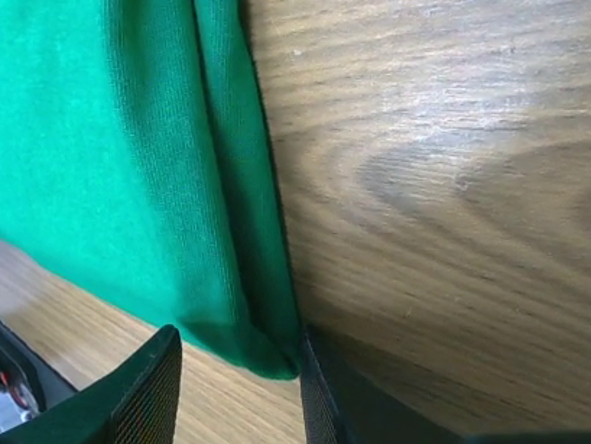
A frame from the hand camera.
How much distance separates the camera from the green shirt seen at 70,100?
Options: 0.303 m | 0.149 m | 0.616 m
0.149 m
What depth would a depth sensor at the camera report for the point at 177,349?
Options: 0.135 m | 0.089 m
0.135 m
how far away is the point at 10,193 from the green shirt seen at 70,100
Options: 0.038 m | 0.081 m
0.081 m
Give the depth of the point at 377,162 relative to the camera.
Options: 0.111 m | 0.179 m | 0.069 m
0.111 m
Which one's nearer, the point at 10,193 or the point at 198,317?
Options: the point at 198,317 | the point at 10,193
the point at 198,317
